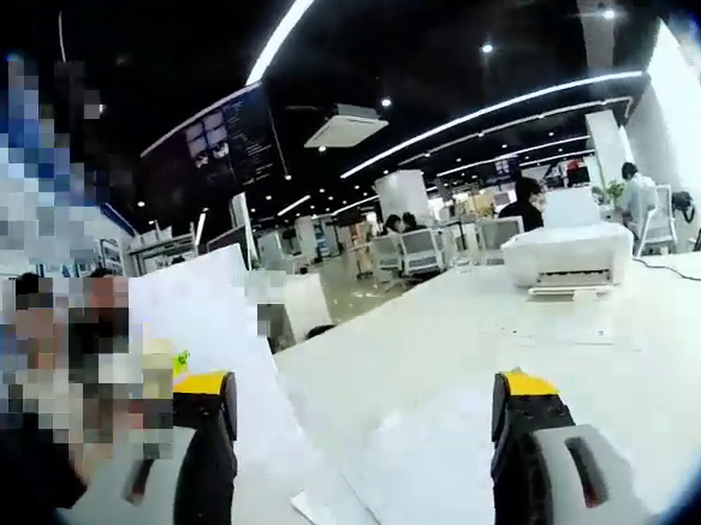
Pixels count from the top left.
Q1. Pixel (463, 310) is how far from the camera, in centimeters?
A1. It's 77.9 centimeters away.

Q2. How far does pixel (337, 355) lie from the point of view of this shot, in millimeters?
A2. 662 millimeters.

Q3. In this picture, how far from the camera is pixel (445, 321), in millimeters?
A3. It's about 728 millimeters away.

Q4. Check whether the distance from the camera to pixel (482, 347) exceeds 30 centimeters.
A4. Yes.

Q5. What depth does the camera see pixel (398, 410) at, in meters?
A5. About 0.363 meters from the camera.

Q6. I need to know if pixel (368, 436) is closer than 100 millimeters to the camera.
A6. No.

